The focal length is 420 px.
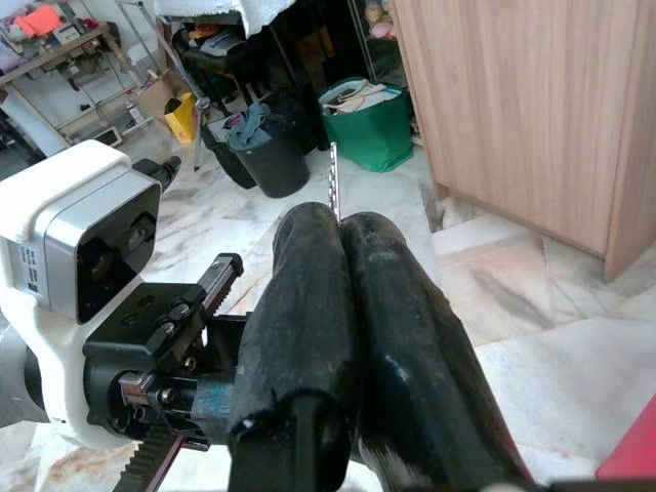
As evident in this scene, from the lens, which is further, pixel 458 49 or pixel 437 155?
pixel 437 155

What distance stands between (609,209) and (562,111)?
0.760ft

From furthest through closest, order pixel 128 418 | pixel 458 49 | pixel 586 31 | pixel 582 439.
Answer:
pixel 458 49 > pixel 582 439 > pixel 586 31 > pixel 128 418

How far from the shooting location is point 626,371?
82.4cm

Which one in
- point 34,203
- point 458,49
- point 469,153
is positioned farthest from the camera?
point 469,153

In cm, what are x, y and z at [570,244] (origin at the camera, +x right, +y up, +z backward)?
(59.0, -1.2, -99.8)

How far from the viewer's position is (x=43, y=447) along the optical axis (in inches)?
48.66

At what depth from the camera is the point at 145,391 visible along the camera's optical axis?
0.14m

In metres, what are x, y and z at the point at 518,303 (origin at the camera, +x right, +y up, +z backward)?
(0.466, -0.158, -1.006)

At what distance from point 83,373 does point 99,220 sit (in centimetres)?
6.2

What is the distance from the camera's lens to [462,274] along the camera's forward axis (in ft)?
3.70

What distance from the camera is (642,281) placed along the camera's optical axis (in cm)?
93.8

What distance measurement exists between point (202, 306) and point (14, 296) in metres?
0.06

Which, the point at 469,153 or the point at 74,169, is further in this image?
the point at 469,153

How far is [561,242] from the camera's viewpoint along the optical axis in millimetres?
1085

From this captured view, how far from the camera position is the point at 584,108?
74.1 cm

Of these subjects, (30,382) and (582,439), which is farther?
(582,439)

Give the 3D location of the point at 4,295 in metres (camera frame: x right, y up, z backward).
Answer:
(-0.103, -0.018, -0.130)

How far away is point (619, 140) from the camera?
0.73 metres

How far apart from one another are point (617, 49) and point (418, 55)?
1.534 feet

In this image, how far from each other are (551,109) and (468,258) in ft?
1.56

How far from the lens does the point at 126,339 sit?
141 mm

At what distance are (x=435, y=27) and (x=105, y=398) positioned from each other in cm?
98.0
